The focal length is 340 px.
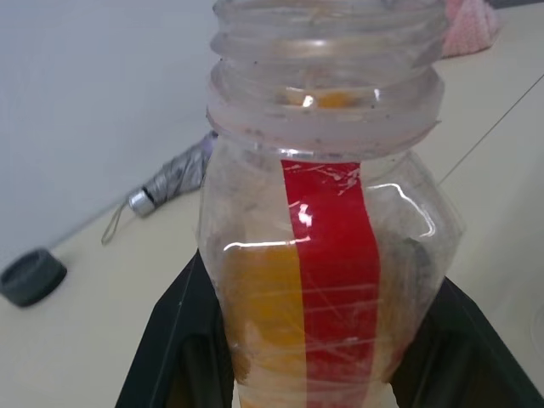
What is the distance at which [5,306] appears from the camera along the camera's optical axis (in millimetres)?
394

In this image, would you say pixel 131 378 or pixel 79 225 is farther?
pixel 79 225

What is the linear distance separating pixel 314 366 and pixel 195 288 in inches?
1.07

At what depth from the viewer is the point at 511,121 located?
336mm

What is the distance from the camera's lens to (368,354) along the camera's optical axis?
63mm

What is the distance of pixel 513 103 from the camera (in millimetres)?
357

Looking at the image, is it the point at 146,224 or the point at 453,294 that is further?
the point at 146,224

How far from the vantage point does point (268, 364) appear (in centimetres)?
6.4

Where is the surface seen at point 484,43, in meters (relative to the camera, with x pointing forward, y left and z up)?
(0.470, -0.298, 0.231)

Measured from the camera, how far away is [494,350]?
6.0 cm

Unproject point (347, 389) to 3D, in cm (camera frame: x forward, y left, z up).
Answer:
(6.6, -1.4, -3.6)

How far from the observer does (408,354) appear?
6.6 cm

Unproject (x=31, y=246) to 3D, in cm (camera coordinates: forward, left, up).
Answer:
(45.4, 33.3, -5.5)

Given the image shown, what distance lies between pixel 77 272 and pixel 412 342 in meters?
0.427

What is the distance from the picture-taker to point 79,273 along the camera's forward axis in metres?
0.397

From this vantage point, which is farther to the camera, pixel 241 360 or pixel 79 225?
pixel 79 225

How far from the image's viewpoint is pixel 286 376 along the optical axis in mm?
64

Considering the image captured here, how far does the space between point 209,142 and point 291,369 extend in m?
0.429

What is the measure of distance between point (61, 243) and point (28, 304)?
0.112 meters
